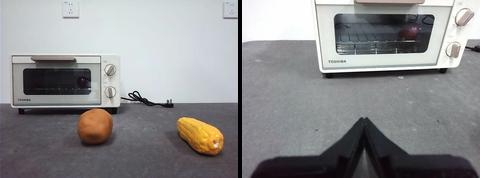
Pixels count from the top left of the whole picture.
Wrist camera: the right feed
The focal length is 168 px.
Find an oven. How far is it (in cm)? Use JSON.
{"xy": [386, 61], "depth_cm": 41.8}
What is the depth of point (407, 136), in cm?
28.2
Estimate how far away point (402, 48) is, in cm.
40.4
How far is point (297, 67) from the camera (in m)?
0.488
